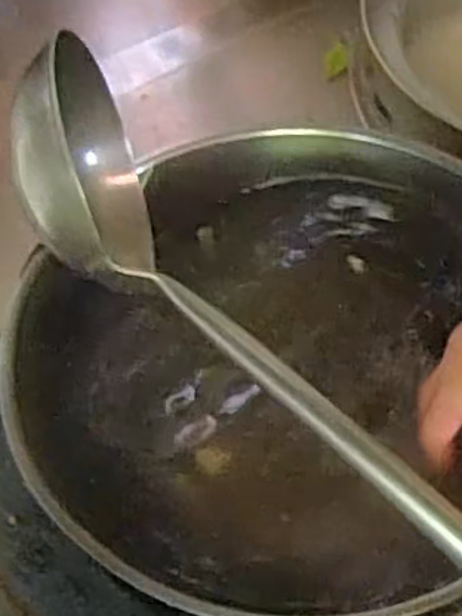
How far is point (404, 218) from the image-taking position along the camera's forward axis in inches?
22.39

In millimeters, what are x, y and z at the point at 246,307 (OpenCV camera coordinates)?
(12, 1, 567)

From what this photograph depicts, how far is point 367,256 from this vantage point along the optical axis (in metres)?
0.570

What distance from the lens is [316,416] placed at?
14.08 inches

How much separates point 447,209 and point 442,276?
0.045 m

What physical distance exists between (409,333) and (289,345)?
0.266 feet

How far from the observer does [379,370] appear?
0.547m

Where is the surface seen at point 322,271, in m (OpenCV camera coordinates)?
(0.063, -0.024, 0.572)

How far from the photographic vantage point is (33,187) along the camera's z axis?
14.25 inches

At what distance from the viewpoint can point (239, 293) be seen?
0.569 m

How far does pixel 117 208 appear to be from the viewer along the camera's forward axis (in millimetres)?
426

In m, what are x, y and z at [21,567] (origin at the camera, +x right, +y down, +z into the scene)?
(-0.114, 0.144, 0.464)

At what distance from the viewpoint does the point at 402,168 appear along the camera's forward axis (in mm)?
560

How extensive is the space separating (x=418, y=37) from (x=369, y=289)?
386mm

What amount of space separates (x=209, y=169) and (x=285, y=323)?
0.114 meters

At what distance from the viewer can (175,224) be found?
57.4 cm
